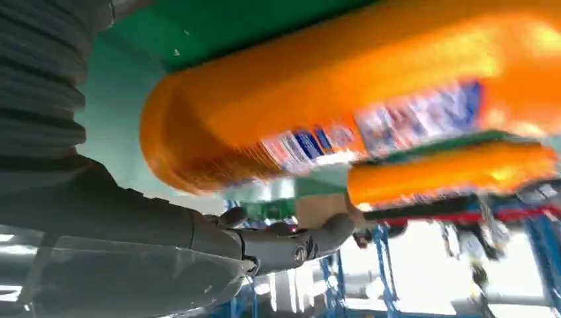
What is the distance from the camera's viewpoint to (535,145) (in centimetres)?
37.5

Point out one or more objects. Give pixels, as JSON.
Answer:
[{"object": "bottle", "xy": [345, 100]}]

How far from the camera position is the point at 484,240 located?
294.8 centimetres
